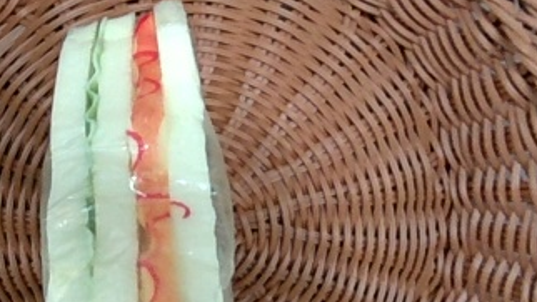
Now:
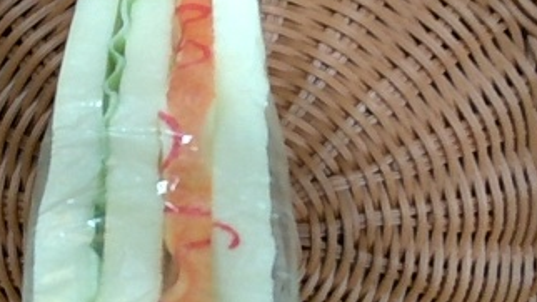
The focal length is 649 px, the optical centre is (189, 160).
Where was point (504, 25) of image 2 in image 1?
[385, 44]
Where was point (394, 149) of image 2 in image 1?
[312, 145]
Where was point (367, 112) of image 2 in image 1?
[288, 119]
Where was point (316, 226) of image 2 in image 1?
[260, 211]
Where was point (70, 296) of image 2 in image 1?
[75, 259]
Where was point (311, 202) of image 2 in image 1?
[253, 193]
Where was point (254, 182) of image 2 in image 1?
[196, 171]
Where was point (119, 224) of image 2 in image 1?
[104, 208]
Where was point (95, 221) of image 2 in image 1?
[88, 208]
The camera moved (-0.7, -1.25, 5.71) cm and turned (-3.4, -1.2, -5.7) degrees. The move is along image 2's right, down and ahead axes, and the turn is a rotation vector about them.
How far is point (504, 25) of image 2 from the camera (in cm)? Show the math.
Match in image 1: (385, 44)
Lens distortion: small
With the camera's turn undone = (385, 44) rotated by (3.4, 1.2, 5.7) degrees = (415, 24)
Parallax in x = 415 - 504 = -89 px
Pixels from centre = 415 - 189 = 226 px
Depth = (focal length * move right - pixels from centre * move ahead) / parallax = (649 * (-0.7) - 226 * 5.71) / (-89) = (-454.3 - 1290.46) / (-89) = -1744.76 / (-89) = 19.6 cm
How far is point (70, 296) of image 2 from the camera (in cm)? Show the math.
Match in image 1: (75, 259)
Lens distortion: small
With the camera's turn undone = (75, 259) rotated by (3.4, 1.2, 5.7) degrees = (82, 209)
Parallax in y = 209 - 296 = -87 px
Pixels from centre = 209 - 160 = 49 px
Depth = (focal length * move down - pixels from centre * move ahead) / parallax = (649 * (-1.25) - 49 * 5.71) / (-87) = (-811.25 - 279.79) / (-87) = -1091.04 / (-87) = 12.5 cm
